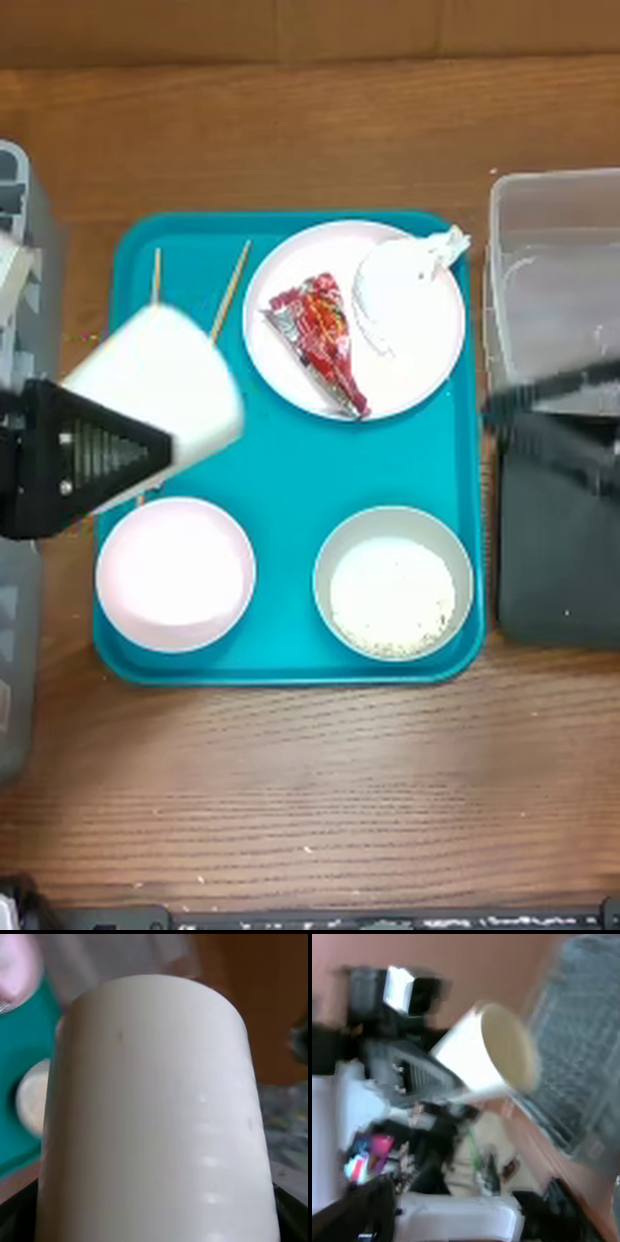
depth of the cup near [486, 1052]
Report lengths in centimeters. Round it.
=> 21
depth of the spot at [363, 1222]
Report lengths in centimeters. Round it.
=> 8
depth of the spot at [464, 1001]
Report lengths in centimeters. Round it.
=> 89
depth of the spot at [367, 985]
Report lengths in centimeters. Round it.
=> 34
depth of the spot at [594, 1089]
Report lengths in centimeters. Round it.
=> 61
depth of the spot at [346, 1177]
Report lengths in centimeters. Round it.
=> 39
please estimate depth for the spot at [561, 955]
Report lengths in centimeters. Round it.
=> 81
Give me the range from the camera to the spot at [377, 1009]. Report lengths in centimeters. Round it.
=> 34
